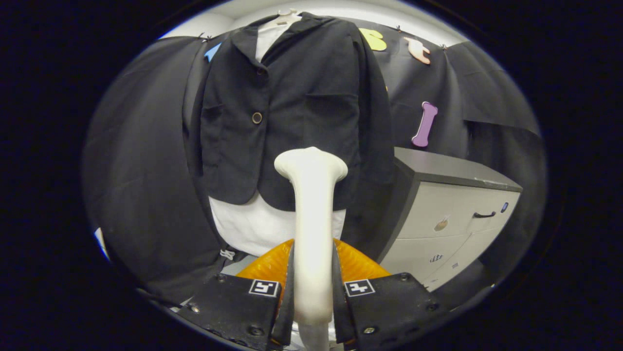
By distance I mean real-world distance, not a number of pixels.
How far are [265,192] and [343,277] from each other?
24.6 centimetres

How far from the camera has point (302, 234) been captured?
12.0 cm

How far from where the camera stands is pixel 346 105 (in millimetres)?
248

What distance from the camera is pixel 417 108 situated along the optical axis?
0.629 m

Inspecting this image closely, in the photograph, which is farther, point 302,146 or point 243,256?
point 243,256

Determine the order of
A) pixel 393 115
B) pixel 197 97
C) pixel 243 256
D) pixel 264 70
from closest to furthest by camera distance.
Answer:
pixel 264 70, pixel 197 97, pixel 393 115, pixel 243 256

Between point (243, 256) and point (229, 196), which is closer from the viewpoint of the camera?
point (229, 196)

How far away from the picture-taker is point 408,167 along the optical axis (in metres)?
0.256

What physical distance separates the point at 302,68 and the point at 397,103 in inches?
24.51

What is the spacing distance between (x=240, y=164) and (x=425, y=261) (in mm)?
555

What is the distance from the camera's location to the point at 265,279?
7.1 cm

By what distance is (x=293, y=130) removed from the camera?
267 mm

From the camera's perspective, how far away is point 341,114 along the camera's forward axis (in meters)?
0.254

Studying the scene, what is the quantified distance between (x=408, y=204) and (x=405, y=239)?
0.110 m

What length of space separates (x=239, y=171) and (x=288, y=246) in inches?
8.67

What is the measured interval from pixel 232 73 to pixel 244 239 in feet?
1.463

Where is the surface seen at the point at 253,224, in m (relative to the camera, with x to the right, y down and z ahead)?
(-0.135, 0.117, 0.308)

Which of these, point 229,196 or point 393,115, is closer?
point 229,196

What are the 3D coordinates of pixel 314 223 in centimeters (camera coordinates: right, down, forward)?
(-0.1, 4.3, 12.5)

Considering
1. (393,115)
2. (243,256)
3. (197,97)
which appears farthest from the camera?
(243,256)

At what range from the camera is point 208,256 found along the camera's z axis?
2.841ft

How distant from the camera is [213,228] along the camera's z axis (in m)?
0.952

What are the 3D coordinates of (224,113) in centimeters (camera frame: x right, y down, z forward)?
(-19.2, -15.5, 26.1)
